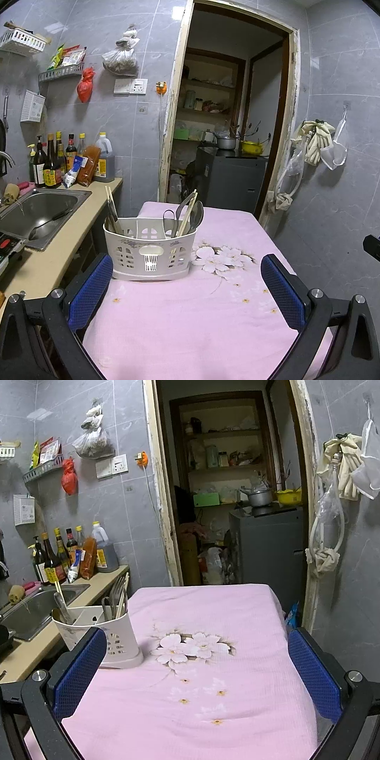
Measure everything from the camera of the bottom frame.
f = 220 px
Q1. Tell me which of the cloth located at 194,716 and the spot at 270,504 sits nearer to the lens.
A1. the cloth located at 194,716

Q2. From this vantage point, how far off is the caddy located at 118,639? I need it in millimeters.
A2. 399 millimeters

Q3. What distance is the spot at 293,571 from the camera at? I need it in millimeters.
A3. 1351 millimeters

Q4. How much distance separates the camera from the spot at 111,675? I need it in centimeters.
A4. 40.0 centimeters

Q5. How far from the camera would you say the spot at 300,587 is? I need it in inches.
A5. 54.7 inches

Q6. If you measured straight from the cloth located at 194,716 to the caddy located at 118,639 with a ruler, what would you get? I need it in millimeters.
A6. 207 millimeters

